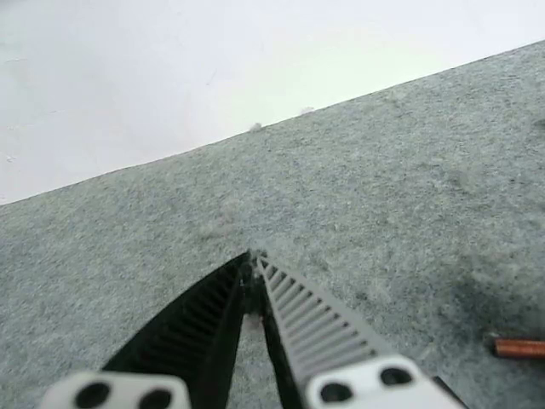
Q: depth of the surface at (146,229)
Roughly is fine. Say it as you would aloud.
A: Forty-two centimetres
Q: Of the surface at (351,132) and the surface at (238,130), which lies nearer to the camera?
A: The surface at (351,132)
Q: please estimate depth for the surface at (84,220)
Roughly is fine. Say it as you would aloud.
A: Forty-eight centimetres
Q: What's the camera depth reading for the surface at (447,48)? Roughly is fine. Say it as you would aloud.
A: Forty-nine centimetres
